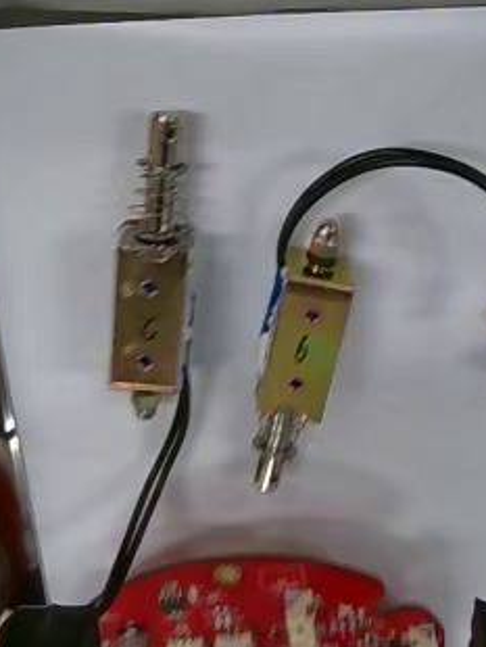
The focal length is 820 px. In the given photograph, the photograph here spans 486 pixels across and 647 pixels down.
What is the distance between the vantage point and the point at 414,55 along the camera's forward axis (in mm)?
146

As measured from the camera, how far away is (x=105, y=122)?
0.152 m

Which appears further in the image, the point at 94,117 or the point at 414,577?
the point at 414,577

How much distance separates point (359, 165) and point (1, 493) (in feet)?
0.343

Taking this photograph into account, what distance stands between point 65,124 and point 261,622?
115 millimetres

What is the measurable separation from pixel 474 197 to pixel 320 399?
0.168 feet

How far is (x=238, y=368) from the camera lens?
17.5cm

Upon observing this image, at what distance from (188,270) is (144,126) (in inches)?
1.12

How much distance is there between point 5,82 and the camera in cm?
14.9

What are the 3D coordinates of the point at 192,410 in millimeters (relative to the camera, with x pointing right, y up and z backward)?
(-11, -18, -180)

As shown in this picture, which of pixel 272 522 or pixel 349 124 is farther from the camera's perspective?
pixel 272 522

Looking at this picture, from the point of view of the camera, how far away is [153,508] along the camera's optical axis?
0.618ft

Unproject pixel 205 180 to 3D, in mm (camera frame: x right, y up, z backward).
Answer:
(-7, 28, -157)

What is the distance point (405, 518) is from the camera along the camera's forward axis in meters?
0.192

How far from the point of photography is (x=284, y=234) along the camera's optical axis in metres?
0.161

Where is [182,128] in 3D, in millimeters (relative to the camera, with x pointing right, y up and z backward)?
(-11, 37, -153)

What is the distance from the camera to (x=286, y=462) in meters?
0.185

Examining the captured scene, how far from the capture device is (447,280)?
16.6cm

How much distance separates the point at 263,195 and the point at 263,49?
28mm

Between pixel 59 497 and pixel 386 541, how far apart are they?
7.5 cm

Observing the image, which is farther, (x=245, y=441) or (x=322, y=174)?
(x=245, y=441)
